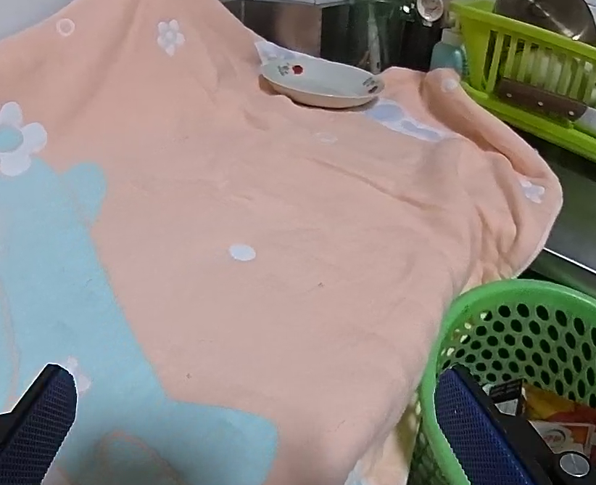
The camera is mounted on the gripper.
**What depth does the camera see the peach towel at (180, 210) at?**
Around 0.388 meters

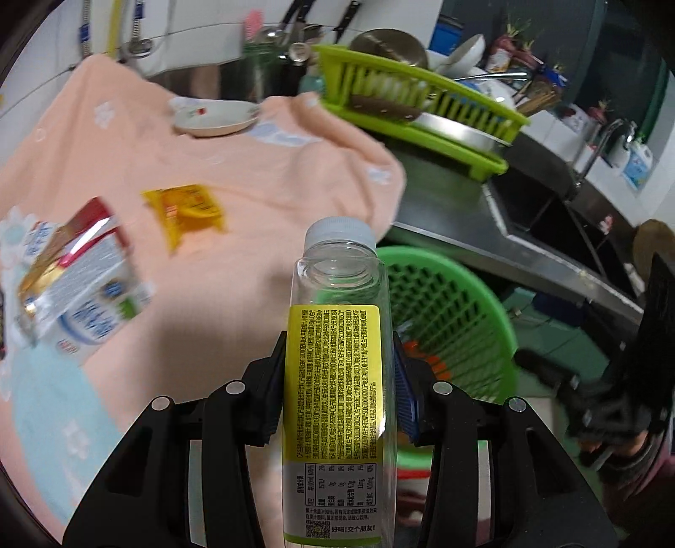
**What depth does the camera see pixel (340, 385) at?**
Around 0.085 meters

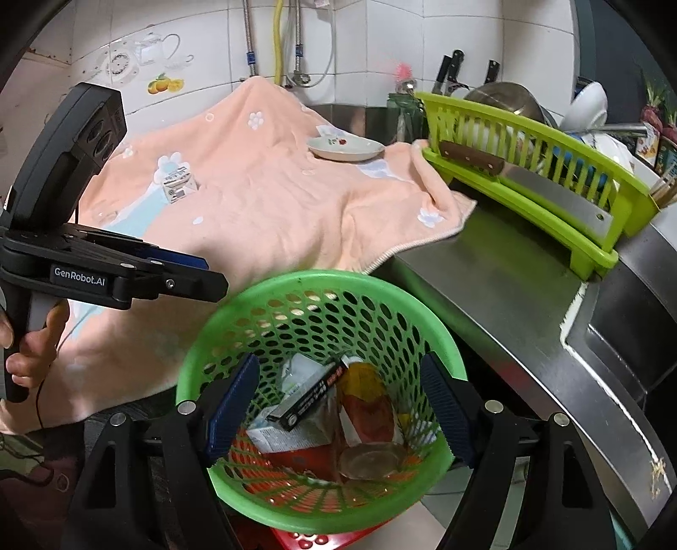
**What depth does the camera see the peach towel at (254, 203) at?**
Around 0.369 meters

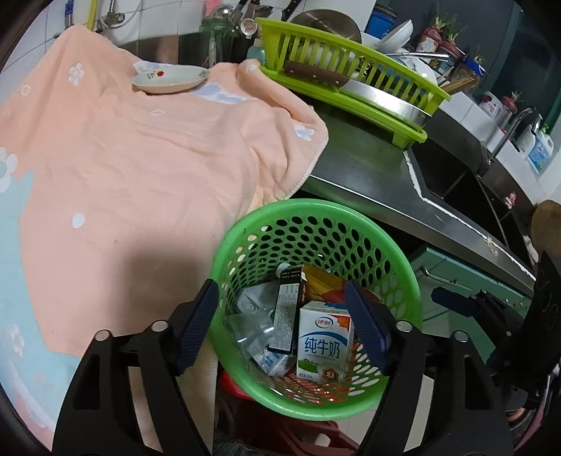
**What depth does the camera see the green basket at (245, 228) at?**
Around 0.245 meters

